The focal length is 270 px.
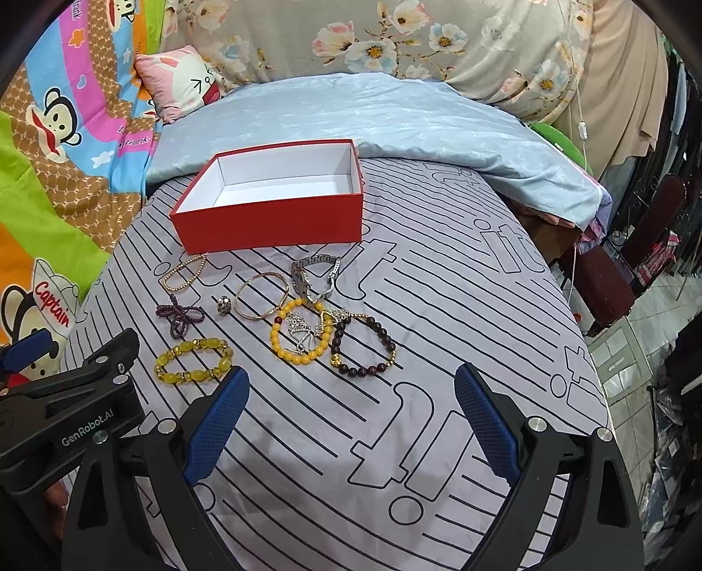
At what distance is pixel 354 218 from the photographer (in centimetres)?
29.4

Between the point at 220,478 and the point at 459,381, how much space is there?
0.190 meters

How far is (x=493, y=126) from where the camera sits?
0.671 m

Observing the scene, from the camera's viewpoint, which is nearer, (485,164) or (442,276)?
(442,276)

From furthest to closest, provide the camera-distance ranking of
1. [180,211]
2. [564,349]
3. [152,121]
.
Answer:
1. [152,121]
2. [180,211]
3. [564,349]

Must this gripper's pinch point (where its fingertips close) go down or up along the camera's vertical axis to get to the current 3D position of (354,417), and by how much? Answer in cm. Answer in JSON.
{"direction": "down", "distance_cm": 6.0}

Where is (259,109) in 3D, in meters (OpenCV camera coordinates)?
(-0.272, -0.545, 0.629)

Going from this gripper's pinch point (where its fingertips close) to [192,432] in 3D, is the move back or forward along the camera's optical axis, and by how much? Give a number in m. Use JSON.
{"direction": "back", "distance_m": 0.063}

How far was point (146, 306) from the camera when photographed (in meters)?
0.257

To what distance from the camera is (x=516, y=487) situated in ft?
0.146

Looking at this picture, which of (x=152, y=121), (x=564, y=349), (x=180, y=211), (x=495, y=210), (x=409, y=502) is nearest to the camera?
(x=409, y=502)

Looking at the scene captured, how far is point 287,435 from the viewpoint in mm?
188

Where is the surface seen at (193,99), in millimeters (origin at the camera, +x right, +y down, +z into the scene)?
(-599, -738, 691)

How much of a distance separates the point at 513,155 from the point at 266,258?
0.610m

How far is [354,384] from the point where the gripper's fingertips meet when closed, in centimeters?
9.5

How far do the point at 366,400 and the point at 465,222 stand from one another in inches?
10.97

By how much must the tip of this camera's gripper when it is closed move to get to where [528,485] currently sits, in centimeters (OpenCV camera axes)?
(4.2, 1.0, -8.5)

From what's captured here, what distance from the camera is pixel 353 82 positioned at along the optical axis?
852mm

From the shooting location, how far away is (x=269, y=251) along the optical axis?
310 millimetres

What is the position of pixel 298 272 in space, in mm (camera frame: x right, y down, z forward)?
(-58, -24, 289)

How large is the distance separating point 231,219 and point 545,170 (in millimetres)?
650

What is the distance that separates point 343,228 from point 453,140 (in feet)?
1.333

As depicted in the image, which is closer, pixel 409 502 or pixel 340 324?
pixel 409 502

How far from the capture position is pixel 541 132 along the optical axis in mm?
768

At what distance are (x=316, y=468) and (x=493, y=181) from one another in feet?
1.943

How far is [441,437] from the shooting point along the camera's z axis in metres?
0.187

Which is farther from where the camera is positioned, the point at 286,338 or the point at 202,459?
the point at 286,338
